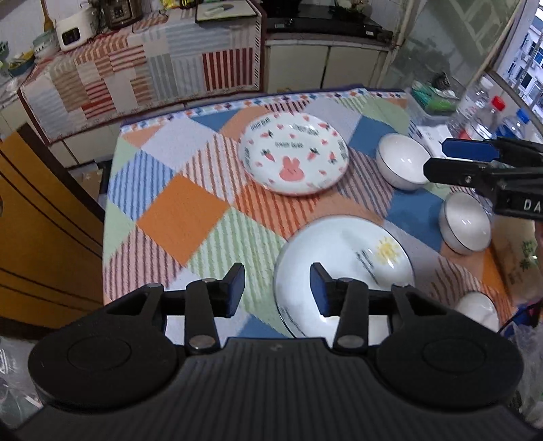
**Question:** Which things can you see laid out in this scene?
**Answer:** Plates, bowls or cups, a patchwork tablecloth, bottles

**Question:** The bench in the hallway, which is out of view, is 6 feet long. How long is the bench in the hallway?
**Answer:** 6 feet

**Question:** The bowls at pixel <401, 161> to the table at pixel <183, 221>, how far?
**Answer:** Roughly 41.6 centimeters.

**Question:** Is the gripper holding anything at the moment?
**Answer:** No, it isn't holding anything

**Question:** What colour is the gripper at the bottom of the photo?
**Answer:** Black

